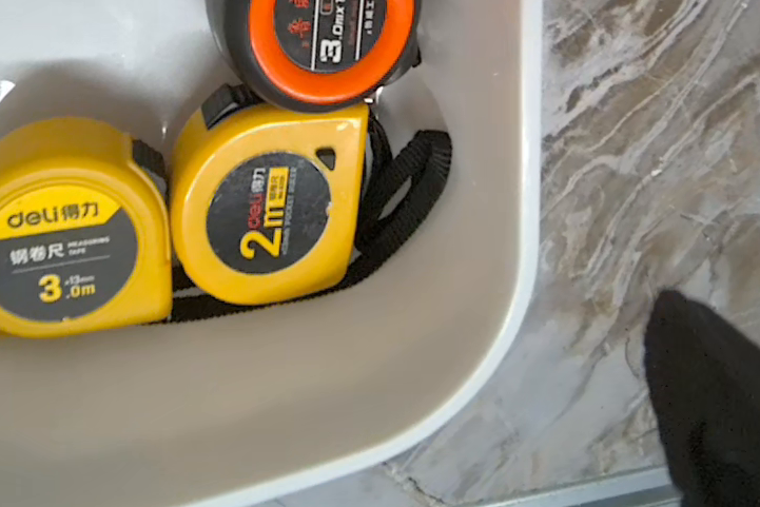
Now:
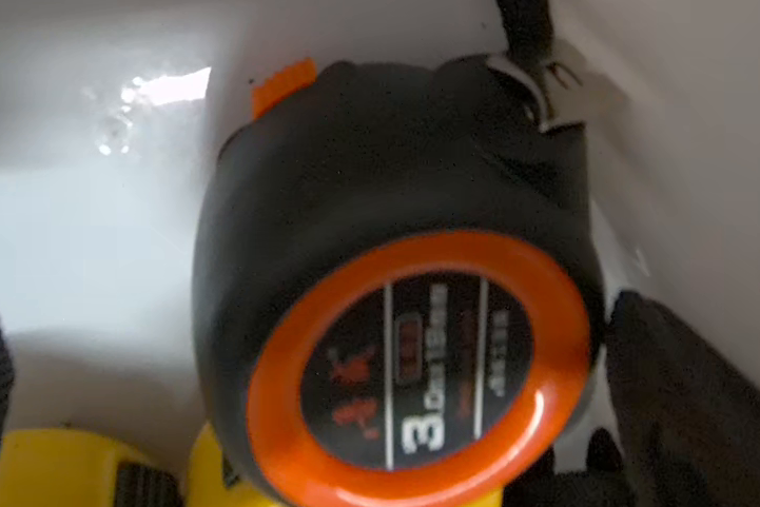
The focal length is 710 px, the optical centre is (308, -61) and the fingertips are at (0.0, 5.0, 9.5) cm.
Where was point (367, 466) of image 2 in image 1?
[302, 65]
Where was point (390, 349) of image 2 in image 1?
out of view
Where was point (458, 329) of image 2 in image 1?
out of view
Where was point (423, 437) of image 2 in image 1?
[330, 53]
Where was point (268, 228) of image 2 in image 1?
out of view
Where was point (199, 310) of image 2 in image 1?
out of view
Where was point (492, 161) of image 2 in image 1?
out of view
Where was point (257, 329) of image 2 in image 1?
out of view
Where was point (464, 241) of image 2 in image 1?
out of view
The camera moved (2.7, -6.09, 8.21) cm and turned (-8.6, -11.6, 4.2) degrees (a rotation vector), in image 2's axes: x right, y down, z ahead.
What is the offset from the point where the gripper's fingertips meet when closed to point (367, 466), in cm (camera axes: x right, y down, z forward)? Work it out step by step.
In image 1: (302, 65)
Lens distortion: small
Without the rotation = (302, 65) rotated by (8.6, 11.6, -4.2) degrees = (452, -47)
Parallax in y = -47 - 466 = -513 px
Pixels from centre = -47 - (-61) = 14 px
Depth = (focal length × move down - pixels from centre × move ahead) / parallax = (710 × (-6.09) - 14 × 8.21) / (-513) = (-4323.9 - 114.94) / (-513) = -4438.84 / (-513) = 8.7 cm
Right of the camera ≈ 0.7 cm
Down from the camera ≈ 6.0 cm
From the fingertips = (right, down, depth) - fingertips = (0.7, 6.0, 8.7) - (0.0, 5.0, 9.5) = (0.7, 1.0, -0.8) cm
Would the fingertips close on that exact spot? yes
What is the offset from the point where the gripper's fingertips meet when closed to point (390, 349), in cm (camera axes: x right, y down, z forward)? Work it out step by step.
In image 1: out of view, so can't triangulate
Depth by eye ≈ 8.4 cm
Right of the camera ≈ 1.0 cm
Down from the camera ≈ 4.5 cm
From the fingertips = (right, down, depth) - fingertips = (1.0, 4.5, 8.4) - (0.0, 5.0, 9.5) = (1.0, -0.5, -1.1) cm
Would the fingertips close on that exact spot? yes
